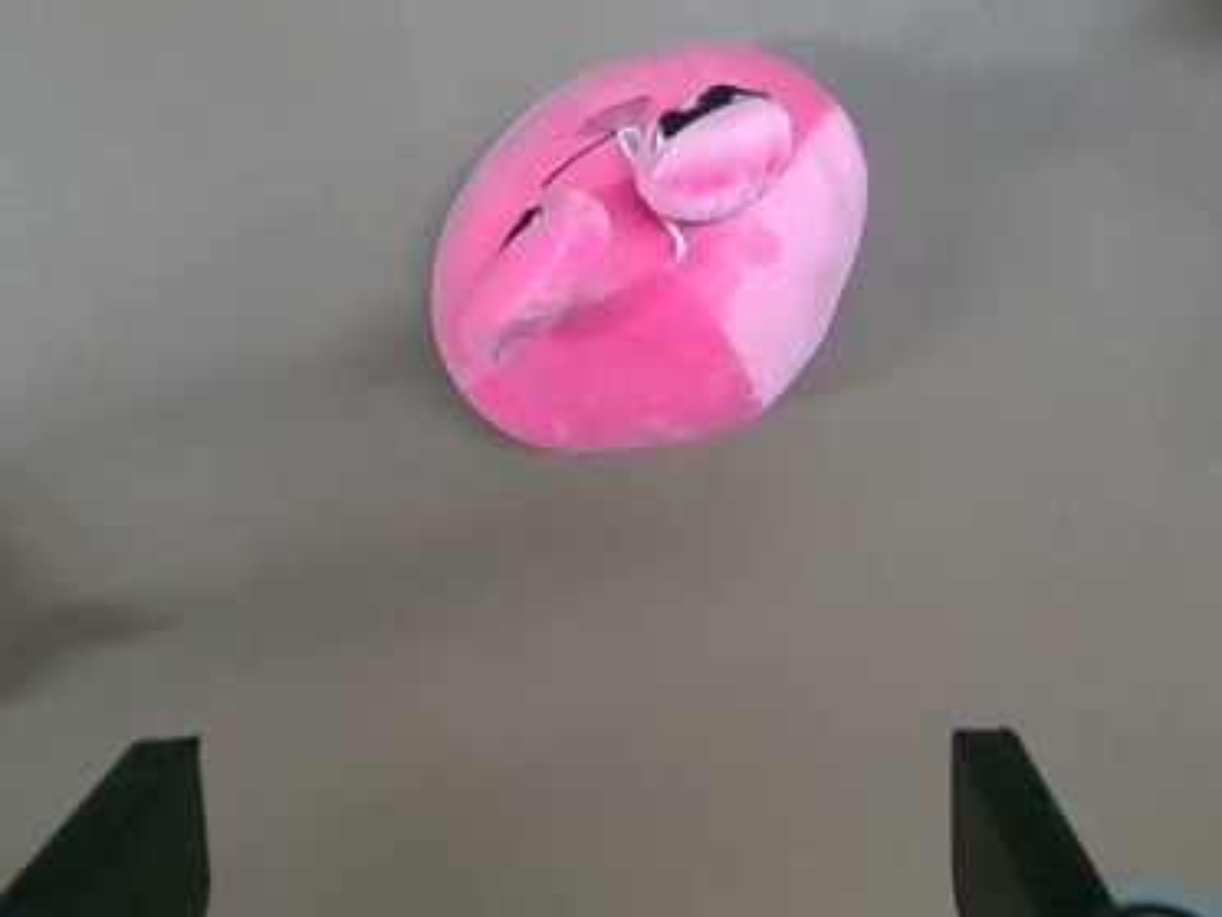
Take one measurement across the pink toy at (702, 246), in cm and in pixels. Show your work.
True span ~ 16.2 cm
Edges: (441, 246), (855, 246)
Apparent span = 855 - 441 = 414 px
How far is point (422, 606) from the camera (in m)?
0.618
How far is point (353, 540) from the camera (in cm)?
61.5
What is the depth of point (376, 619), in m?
0.620
